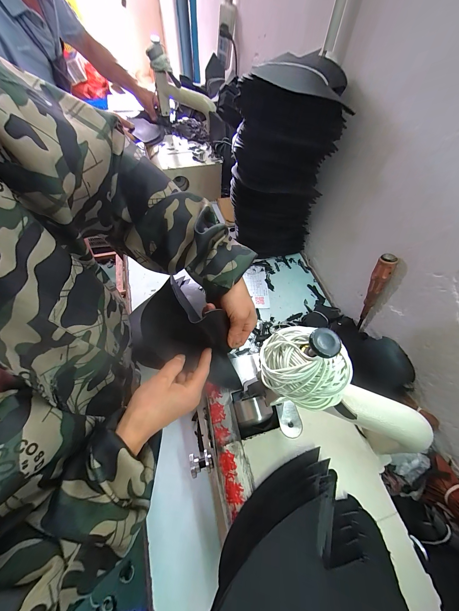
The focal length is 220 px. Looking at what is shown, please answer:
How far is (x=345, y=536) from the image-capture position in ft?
0.853

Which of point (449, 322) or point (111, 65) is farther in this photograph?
point (111, 65)

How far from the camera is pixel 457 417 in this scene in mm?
374

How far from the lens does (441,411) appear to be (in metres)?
0.398

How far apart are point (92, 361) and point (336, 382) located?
25.8 cm

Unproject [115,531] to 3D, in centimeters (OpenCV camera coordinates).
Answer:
(-11.1, 22.0, 21.6)

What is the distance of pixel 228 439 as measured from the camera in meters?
0.325

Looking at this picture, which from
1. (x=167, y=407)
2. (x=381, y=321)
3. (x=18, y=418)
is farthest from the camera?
(x=381, y=321)

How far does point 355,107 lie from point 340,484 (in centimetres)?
59.4

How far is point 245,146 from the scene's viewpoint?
44.4cm

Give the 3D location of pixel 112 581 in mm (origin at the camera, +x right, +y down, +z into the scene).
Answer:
(-446, 1055, 851)

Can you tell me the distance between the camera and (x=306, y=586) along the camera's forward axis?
22.5 centimetres

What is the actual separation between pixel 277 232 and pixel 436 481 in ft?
1.952

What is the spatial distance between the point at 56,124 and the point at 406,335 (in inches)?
23.19

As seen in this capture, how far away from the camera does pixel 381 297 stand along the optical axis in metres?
0.454

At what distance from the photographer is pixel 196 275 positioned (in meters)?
0.315

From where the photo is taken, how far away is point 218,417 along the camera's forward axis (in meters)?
0.340

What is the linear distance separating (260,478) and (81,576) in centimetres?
22.1

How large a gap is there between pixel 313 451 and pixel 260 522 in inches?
4.21

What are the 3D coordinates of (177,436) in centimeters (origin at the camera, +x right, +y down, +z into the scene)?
(-10.5, 26.2, 44.6)

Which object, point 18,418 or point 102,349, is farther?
point 102,349

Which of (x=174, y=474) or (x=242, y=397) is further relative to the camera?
(x=174, y=474)

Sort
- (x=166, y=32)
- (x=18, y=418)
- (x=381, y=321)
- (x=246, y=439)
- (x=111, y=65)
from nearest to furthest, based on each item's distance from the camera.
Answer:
1. (x=18, y=418)
2. (x=246, y=439)
3. (x=381, y=321)
4. (x=111, y=65)
5. (x=166, y=32)
